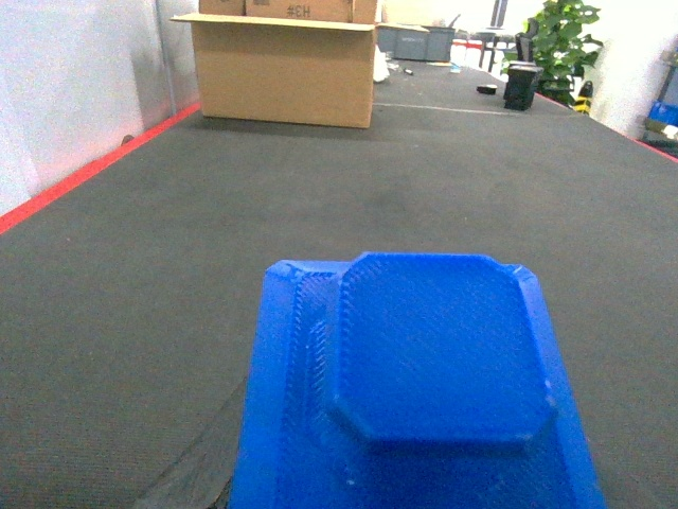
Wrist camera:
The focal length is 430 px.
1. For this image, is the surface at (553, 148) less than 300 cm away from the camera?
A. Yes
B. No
A. Yes
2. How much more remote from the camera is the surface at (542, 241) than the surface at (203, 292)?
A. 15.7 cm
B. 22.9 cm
A. 15.7 cm
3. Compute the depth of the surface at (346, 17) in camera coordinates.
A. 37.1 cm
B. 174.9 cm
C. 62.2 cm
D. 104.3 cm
D. 104.3 cm
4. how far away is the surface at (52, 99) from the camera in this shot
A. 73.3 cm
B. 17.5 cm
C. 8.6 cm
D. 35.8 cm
A. 73.3 cm
